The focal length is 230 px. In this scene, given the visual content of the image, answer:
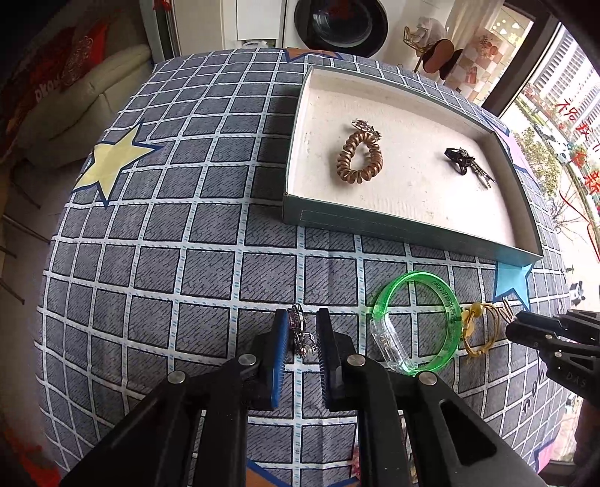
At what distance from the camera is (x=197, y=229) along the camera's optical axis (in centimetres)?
16.1

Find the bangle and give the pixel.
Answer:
[416,324]

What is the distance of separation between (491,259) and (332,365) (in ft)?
0.700

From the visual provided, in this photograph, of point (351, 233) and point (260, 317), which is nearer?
point (260, 317)

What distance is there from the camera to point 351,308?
6.04 inches

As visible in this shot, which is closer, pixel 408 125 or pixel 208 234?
pixel 208 234

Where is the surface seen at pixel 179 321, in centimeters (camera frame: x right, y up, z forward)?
(-8.5, -4.5, 13.8)

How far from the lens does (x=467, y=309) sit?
161 mm

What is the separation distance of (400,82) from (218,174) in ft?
1.138

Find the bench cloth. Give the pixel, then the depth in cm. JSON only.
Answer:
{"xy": [210, 270], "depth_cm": 15.3}

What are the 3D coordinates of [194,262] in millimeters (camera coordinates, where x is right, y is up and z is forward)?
(-77, -4, 153)

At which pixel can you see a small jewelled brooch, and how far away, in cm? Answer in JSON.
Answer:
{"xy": [299, 330], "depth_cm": 14.4}

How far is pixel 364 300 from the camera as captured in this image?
15.6 centimetres

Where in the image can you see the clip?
(506, 311)

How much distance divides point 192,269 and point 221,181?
0.077 m

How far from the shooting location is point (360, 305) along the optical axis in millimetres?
154

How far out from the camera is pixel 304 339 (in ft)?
0.466

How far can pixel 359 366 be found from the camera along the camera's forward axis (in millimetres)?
71

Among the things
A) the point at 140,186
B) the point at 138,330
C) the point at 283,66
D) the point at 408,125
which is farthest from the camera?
the point at 283,66

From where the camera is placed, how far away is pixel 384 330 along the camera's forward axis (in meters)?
0.144

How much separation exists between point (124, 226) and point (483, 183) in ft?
1.284
